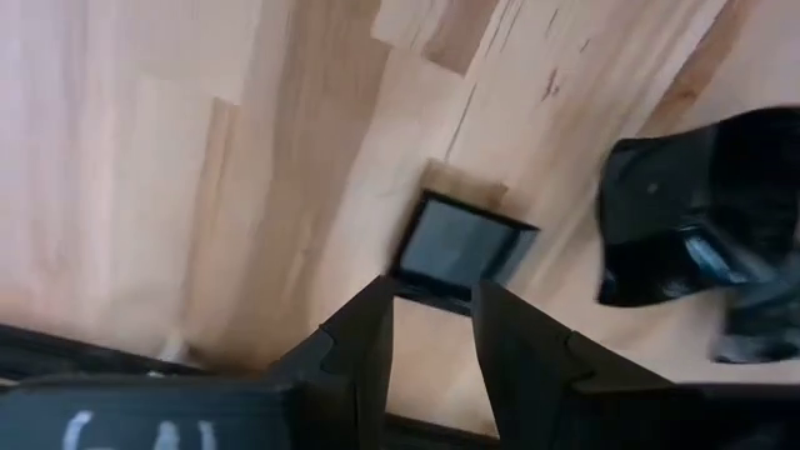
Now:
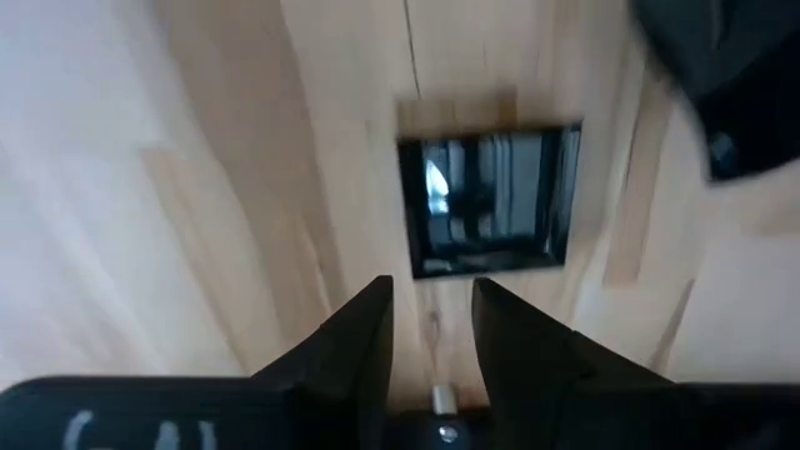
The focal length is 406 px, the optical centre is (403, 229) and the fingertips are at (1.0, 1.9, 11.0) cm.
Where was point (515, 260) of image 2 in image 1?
[450, 302]
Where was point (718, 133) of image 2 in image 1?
[608, 271]
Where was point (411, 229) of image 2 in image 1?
[391, 250]
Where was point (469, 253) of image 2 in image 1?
[420, 284]
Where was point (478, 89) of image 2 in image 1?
[482, 180]
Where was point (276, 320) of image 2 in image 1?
[240, 277]
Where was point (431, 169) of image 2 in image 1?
[428, 217]
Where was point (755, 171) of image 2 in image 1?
[621, 306]
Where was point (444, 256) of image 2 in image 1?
[404, 279]
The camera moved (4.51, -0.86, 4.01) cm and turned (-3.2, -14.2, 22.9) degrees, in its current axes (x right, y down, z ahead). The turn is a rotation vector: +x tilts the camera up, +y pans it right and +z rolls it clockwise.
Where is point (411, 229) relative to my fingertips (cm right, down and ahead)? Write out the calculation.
Match in image 1: (391, 250)
Lens distortion: small
With the camera's turn undone = (391, 250) rotated by (3.2, 14.2, -22.9) degrees = (495, 211)
Disparity in x = 495 - 411 = 84 px
Pixels from centre = 495 - 403 = 92 px
Depth = (focal length · move right - pixels from centre · move ahead) / disparity = (406 · 4.51 - 92 · 4.01) / 84 = (1831.06 - 368.92) / 84 = 1462.14 / 84 = 17.4 cm
Right of the camera = (x - centre x) · depth / focal length = (411 - 403) · 17.4 / 406 = 0.3 cm
Down from the camera = (y - centre y) · depth / focal length = (229 - 229) · 17.4 / 406 = 0.0 cm
From the fingertips = (right, down, depth) - fingertips = (0.3, 0.0, 17.4) - (1.0, 1.9, 11.0) = (-0.7, -1.9, 6.4) cm
Is that point where the fingertips would close? no
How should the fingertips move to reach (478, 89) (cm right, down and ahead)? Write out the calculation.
Match in image 1: (482, 180)
Lens distortion: small
With the camera's turn undone = (482, 180) rotated by (3.2, 14.2, -22.9) degrees = (559, 102)
Disparity in x = 559 - 478 = 81 px
Pixels from centre = 559 - 403 = 156 px
Depth = (focal length · move right - pixels from centre · move ahead) / disparity = (406 · 4.51 - 156 · 4.01) / 81 = (1831.06 - 625.56) / 81 = 1205.5 / 81 = 14.9 cm
Right of the camera = (x - centre x) · depth / focal length = (478 - 403) · 14.9 / 406 = 2.8 cm
Down from the camera = (y - centre y) · depth / focal length = (89 - 229) · 14.9 / 406 = -5.1 cm
From the fingertips = (right, down, depth) - fingertips = (2.8, -5.1, 14.9) - (1.0, 1.9, 11.0) = (1.8, -7.0, 3.9) cm
Is that point where the fingertips would close? no
